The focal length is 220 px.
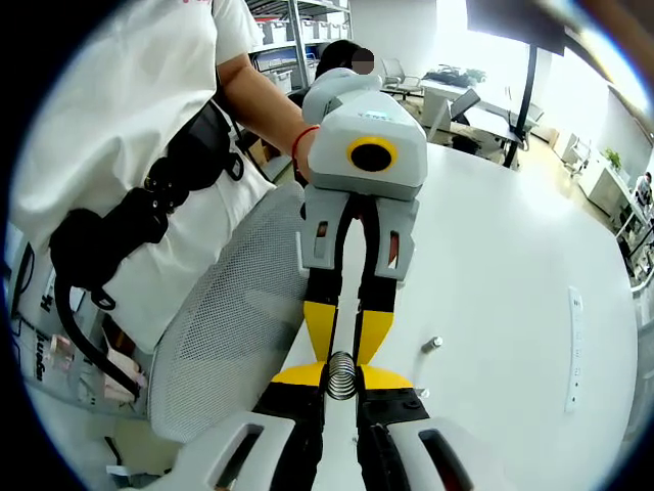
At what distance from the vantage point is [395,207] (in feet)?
0.493

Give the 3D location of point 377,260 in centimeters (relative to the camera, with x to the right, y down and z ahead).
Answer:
(2.7, -0.1, 14.1)

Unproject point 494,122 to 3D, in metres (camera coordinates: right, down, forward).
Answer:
(0.654, -0.579, 0.576)

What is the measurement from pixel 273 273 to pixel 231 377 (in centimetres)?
17.8

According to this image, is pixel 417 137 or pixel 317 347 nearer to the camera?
pixel 417 137

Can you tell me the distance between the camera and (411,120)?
95 millimetres

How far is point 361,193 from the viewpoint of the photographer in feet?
0.502

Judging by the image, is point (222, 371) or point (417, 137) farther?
point (222, 371)

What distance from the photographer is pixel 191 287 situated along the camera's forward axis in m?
0.213

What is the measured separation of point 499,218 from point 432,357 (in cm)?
38.0

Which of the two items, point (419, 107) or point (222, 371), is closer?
point (222, 371)

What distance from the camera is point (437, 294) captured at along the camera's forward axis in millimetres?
339

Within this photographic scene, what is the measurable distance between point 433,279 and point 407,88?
325.5 centimetres

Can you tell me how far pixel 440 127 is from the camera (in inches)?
79.69

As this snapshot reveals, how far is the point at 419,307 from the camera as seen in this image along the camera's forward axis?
33.1 centimetres

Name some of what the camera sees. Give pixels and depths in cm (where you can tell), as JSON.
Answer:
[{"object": "spring", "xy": [339, 382], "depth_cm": 9.8}, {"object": "grey mesh chair", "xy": [220, 327]}, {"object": "short metal pin", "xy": [431, 345], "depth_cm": 25.9}]

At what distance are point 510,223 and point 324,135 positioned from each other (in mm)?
530

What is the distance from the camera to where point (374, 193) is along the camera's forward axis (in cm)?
14.9
